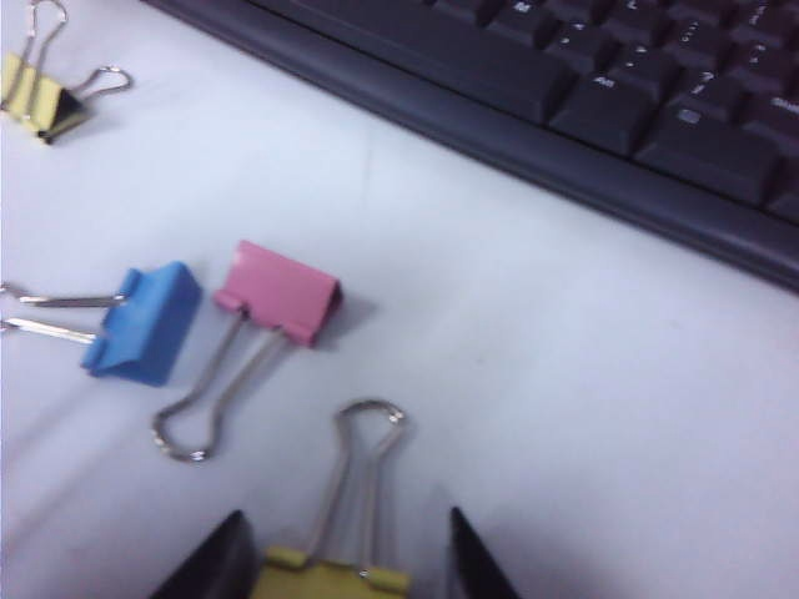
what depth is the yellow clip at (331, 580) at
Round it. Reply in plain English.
The camera sees the yellow clip at (331, 580) at a depth of 10 centimeters.

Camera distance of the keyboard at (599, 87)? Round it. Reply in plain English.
Along the camera's viewing axis, the keyboard at (599, 87) is 15 centimeters out.

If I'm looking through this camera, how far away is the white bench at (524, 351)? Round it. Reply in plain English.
Seen from the camera, the white bench at (524, 351) lies at a depth of 13 centimeters.

